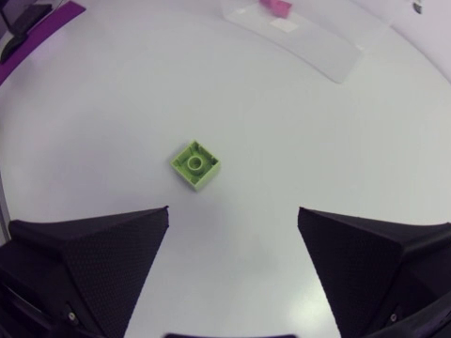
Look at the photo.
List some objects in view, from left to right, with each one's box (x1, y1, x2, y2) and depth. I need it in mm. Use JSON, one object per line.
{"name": "green toy brick", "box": [171, 141, 220, 191], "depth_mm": 191}
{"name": "clear plastic container", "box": [222, 0, 410, 83], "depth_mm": 313}

